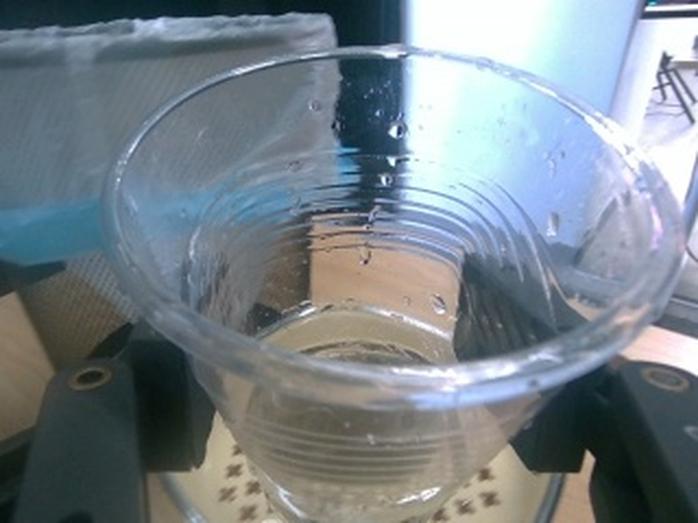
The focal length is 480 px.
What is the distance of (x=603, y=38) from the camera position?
55.04 inches

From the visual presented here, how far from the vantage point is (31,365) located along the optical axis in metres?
0.402

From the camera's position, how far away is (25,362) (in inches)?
15.98

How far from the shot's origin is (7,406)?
35.9 centimetres

